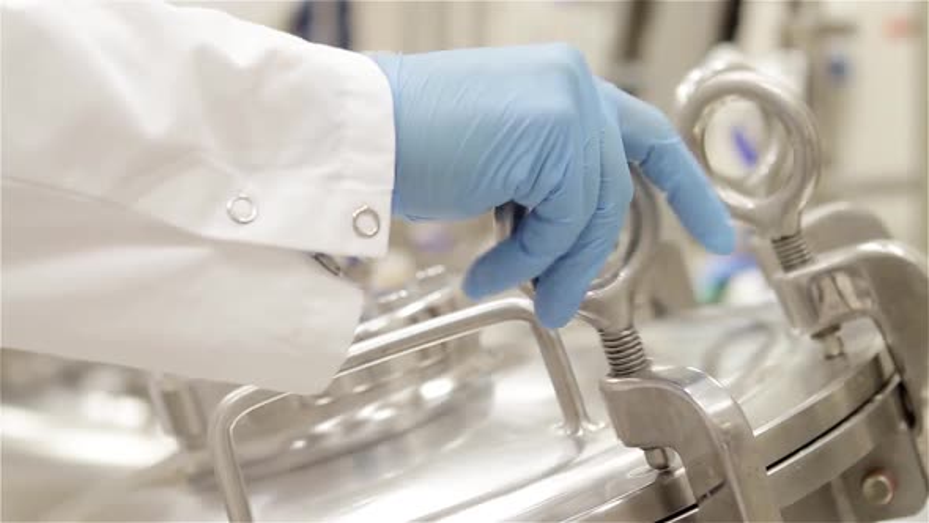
**Question:** Quick one: depth of the blue nitrile glove?
**Answer:** approximately 599 mm

**Question:** If I'm looking through this camera, how far away is the bolt ring loop at column 795, row 131?
**Answer:** approximately 672 mm

**Question:** What is the depth value of the point at column 249, row 273?
**Answer:** approximately 609 mm

**Question:** How far is the point at column 470, row 200 from where the picture was taken?
**Answer:** approximately 612 mm

**Question:** What's the camera depth reading for the point at column 890, row 353?
**Answer:** approximately 678 mm

**Question:** Can you tell how far the point at column 432, row 189 is from the camera?
**Answer:** approximately 615 mm

